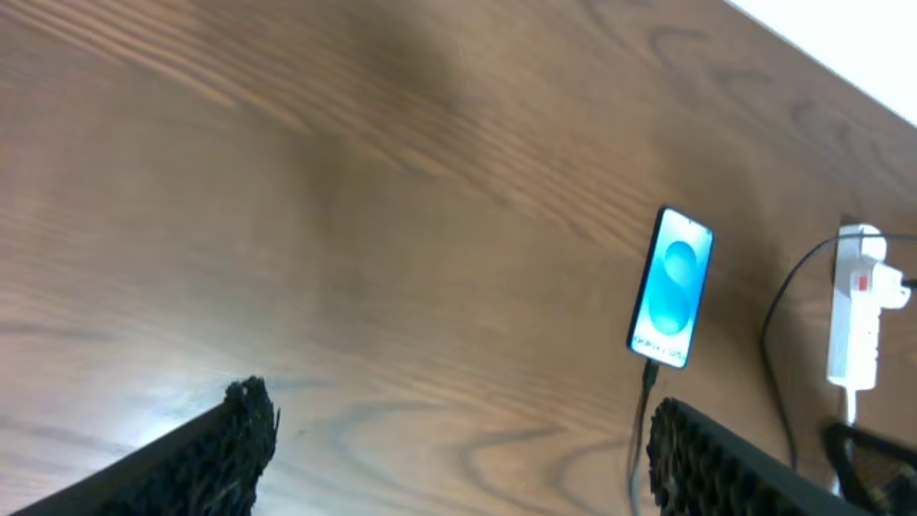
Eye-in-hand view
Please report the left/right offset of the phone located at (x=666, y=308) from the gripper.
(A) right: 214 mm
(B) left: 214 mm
A
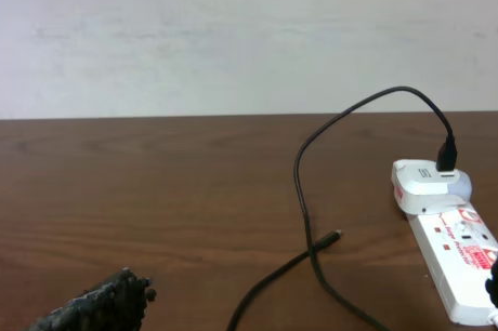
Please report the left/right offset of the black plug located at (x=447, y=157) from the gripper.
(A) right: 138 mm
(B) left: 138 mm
A
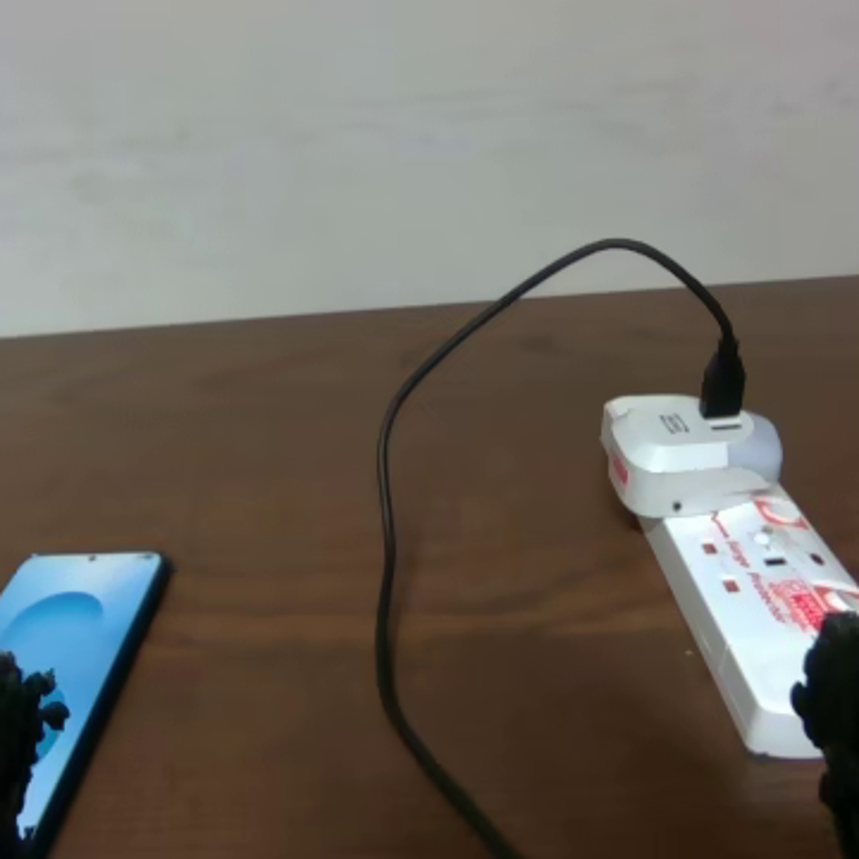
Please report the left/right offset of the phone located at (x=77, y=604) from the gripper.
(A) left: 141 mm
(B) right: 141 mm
A
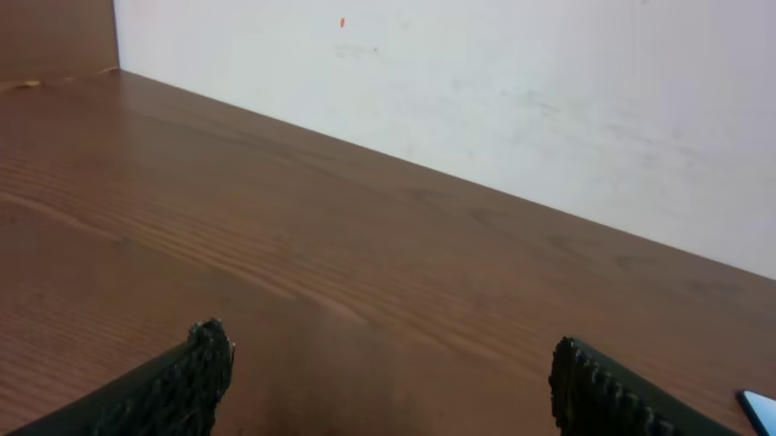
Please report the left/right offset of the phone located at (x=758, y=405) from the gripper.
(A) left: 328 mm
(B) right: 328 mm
B
